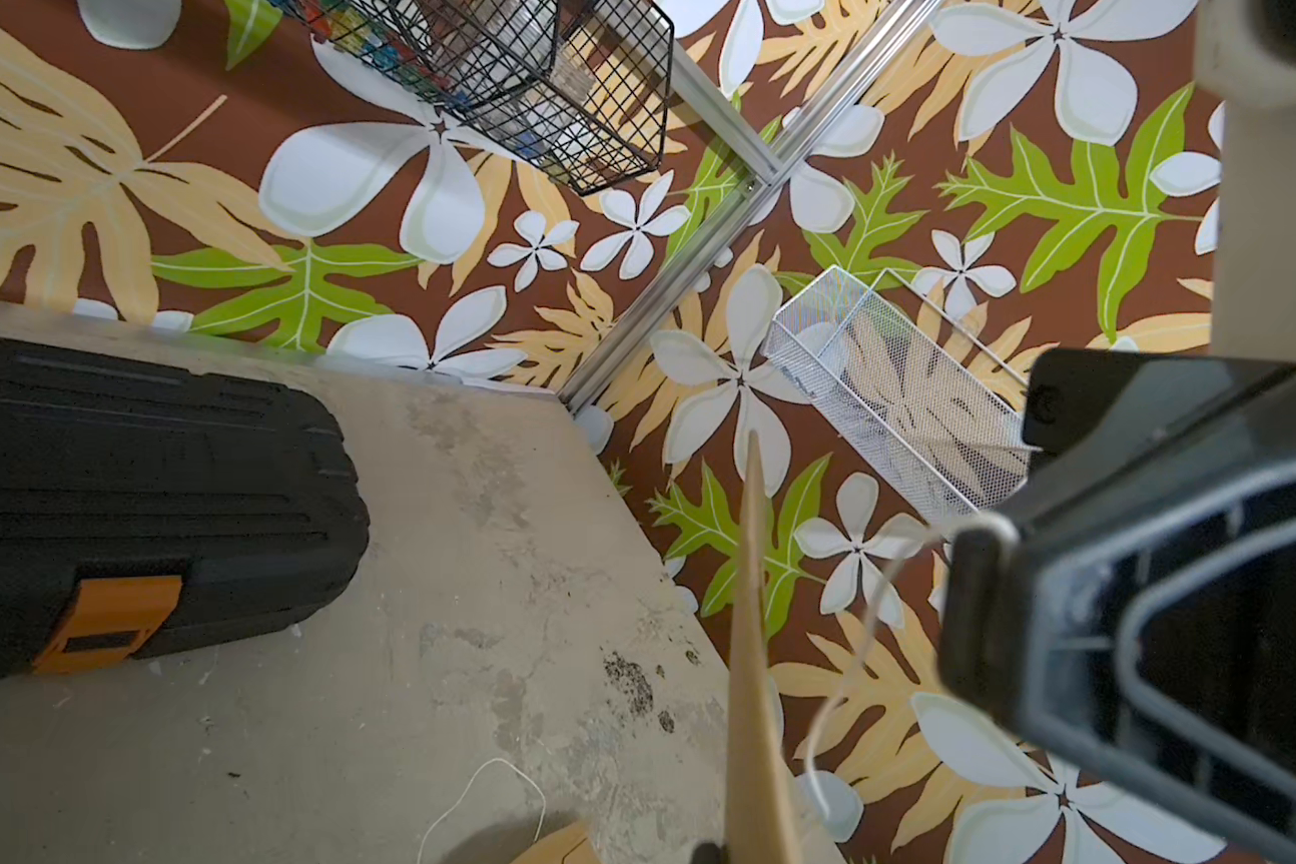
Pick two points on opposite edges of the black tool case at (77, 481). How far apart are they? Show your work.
Physical size ≈ 13.8 cm
Edge pixels: (77, 351), (77, 668)
Size in pixels = 668 - 351 = 317 px
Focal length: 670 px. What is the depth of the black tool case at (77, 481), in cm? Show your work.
Distance from the camera = focal length × physical size / size in pixels = 670 × 13.8 / 317 = 29.2 cm
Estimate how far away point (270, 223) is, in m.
0.488
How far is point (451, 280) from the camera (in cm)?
63.0
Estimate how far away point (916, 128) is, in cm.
75.0
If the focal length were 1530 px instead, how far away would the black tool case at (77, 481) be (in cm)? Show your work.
Distance from the camera = focal length × physical size / size in pixels = 1530 × 13.8 / 317 = 66.6 cm
